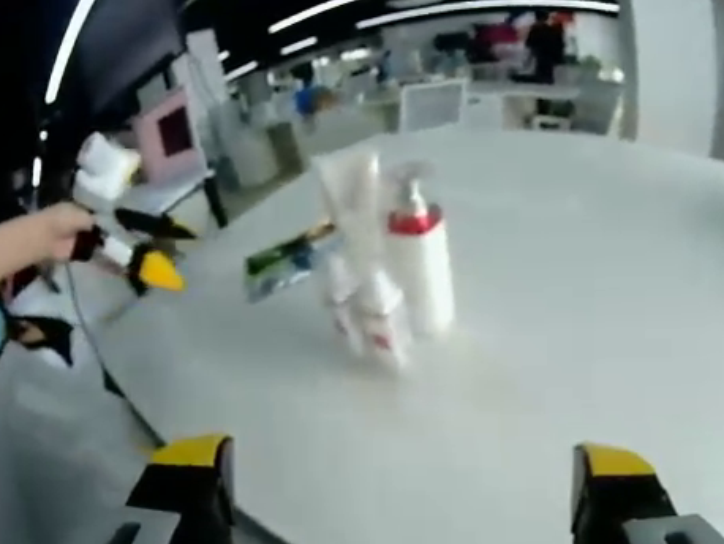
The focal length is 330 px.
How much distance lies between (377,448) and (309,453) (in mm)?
59

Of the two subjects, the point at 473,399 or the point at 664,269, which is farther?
the point at 664,269

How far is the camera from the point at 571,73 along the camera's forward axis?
265.5 cm

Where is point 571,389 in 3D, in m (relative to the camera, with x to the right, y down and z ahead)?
(0.175, 0.099, 0.230)

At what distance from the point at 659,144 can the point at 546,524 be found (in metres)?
2.924

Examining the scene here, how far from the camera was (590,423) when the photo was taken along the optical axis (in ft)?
0.652

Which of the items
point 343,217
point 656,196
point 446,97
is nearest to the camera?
point 343,217

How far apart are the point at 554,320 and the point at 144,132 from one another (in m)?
1.084

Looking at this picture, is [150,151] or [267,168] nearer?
[150,151]

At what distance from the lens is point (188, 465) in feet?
0.253

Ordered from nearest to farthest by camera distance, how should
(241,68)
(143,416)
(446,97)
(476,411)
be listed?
(476,411)
(143,416)
(446,97)
(241,68)

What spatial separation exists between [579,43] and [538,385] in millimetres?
4385

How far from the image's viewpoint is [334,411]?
28.1cm

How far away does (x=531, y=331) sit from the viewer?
295 millimetres

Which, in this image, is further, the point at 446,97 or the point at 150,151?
the point at 446,97

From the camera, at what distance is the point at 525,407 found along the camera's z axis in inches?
9.15

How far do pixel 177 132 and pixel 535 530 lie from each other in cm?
98.3

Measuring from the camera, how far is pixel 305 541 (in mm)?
184

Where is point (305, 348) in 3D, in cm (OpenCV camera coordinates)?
(-6.2, 8.3, 35.8)

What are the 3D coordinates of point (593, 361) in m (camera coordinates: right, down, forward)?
(0.208, 0.080, 0.243)

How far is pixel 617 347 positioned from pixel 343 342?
28.1 centimetres

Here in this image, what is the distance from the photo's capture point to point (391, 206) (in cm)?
27.6

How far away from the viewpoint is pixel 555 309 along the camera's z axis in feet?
1.013
